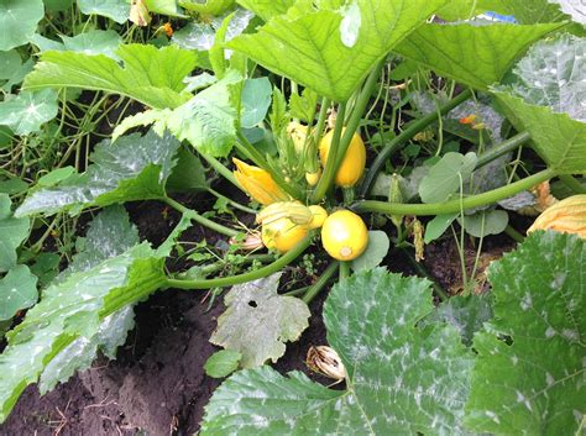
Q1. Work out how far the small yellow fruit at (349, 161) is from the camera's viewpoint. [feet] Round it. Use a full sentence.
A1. In camera coordinates, the small yellow fruit at (349, 161) has a depth of 5 ft.

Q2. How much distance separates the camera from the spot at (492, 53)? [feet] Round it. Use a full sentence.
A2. From the look of it, the spot at (492, 53) is 5 ft from the camera.

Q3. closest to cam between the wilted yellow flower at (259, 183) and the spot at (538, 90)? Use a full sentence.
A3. In this photo, of the wilted yellow flower at (259, 183) and the spot at (538, 90), the one closer to the camera is the spot at (538, 90).

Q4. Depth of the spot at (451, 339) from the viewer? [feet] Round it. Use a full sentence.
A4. The spot at (451, 339) sits 4 ft from the camera.

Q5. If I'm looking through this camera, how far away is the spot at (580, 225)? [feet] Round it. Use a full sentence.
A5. The distance from the camera to the spot at (580, 225) is 5 ft.

